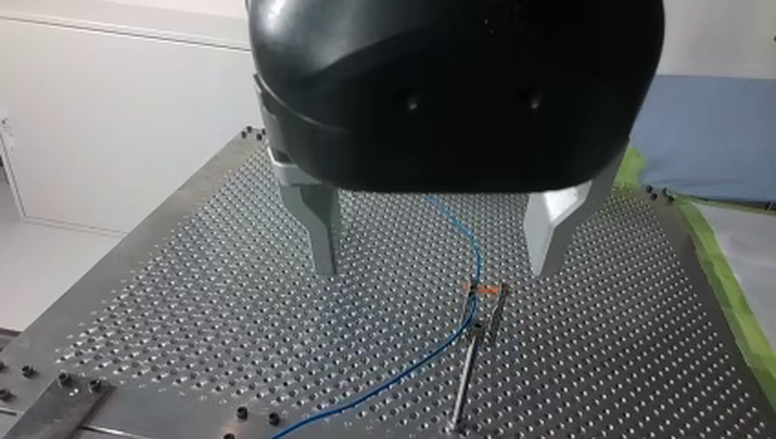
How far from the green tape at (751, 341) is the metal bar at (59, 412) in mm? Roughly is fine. 757
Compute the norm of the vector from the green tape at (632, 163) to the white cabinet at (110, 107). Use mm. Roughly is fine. 1453
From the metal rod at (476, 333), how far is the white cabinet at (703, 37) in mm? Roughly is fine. 1323
